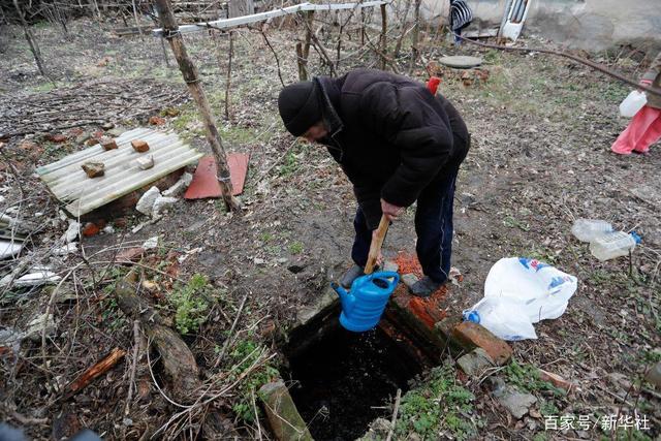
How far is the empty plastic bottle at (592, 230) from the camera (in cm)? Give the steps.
Endpoints: (571, 228), (613, 231)
True span ≈ 40.7 cm
Apparent span = sqrt((613 - 571)^2 + (231 - 228)^2) = 42 px
Focal length ≈ 340 px
Depth = focal length * true span / apparent span = 340 * 40.7 / 42 = 329.5 cm
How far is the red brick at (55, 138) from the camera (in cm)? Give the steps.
Endpoints: (45, 138), (66, 137)
True span ≈ 31.7 cm
Apparent span = sqrt((66 - 45)^2 + (138 - 137)^2) = 21 px
Depth = focal length * true span / apparent span = 340 * 31.7 / 21 = 513.2 cm
